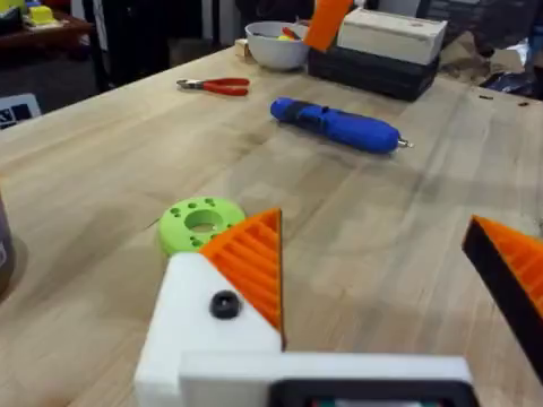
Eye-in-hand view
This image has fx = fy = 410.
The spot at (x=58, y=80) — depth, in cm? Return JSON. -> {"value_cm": 316.0}
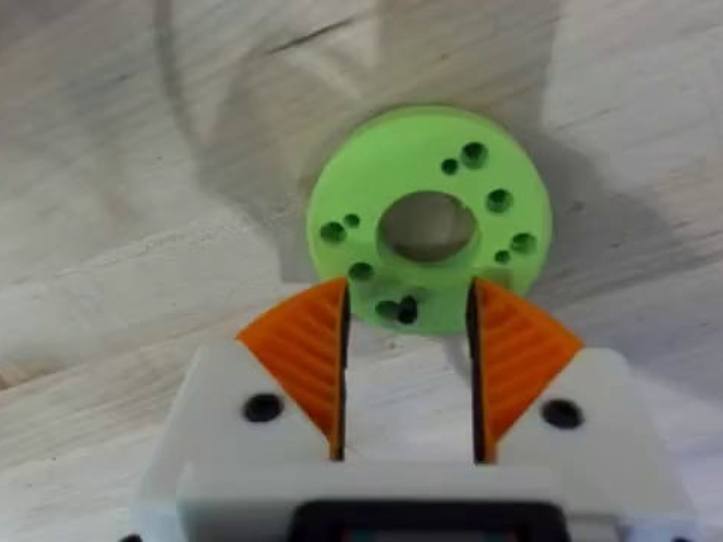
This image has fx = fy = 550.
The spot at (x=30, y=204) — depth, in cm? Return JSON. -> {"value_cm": 23.1}
